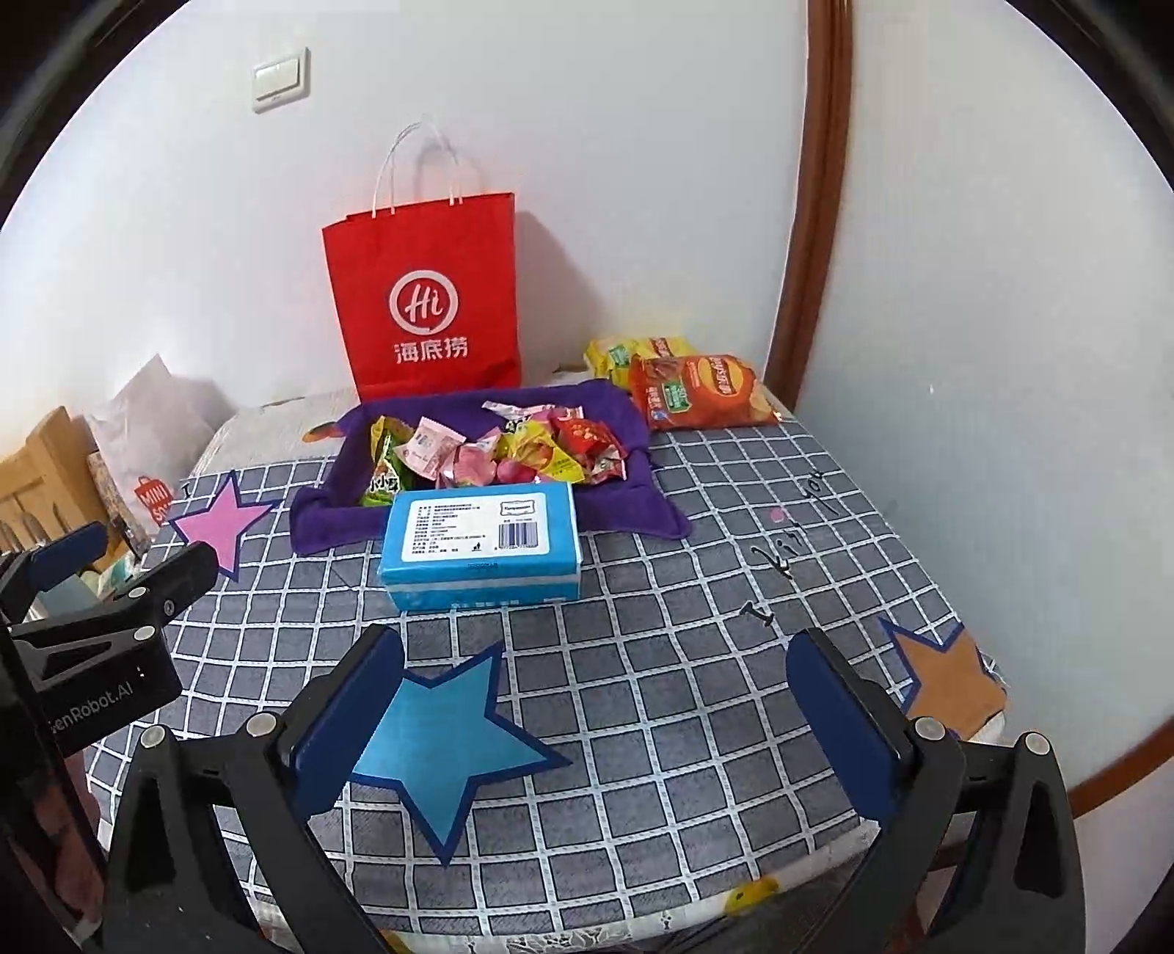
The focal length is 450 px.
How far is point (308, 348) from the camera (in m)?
0.563
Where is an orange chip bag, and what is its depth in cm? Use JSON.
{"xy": [698, 393], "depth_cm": 54.3}
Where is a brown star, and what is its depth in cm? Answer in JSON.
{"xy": [947, 676], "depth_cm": 29.2}
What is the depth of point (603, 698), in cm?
29.8
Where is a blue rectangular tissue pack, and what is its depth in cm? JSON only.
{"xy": [481, 547], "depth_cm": 32.9}
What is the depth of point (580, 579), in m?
0.380
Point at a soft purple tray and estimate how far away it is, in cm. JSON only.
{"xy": [323, 522], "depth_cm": 37.4}
